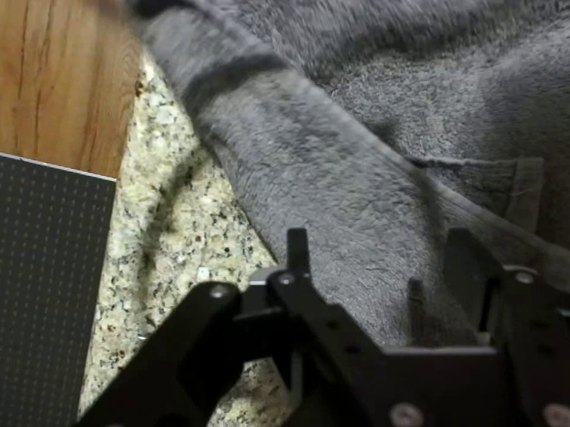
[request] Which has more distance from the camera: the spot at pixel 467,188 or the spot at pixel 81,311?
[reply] The more distant is the spot at pixel 81,311.
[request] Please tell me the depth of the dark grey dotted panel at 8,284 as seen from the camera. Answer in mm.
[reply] Estimated at 1191 millimetres.
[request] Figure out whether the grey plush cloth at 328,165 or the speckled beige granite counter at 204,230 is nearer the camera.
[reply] The grey plush cloth is closer to the camera.
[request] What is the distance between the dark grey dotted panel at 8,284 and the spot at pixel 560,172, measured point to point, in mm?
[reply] Somewhere around 1317 millimetres.
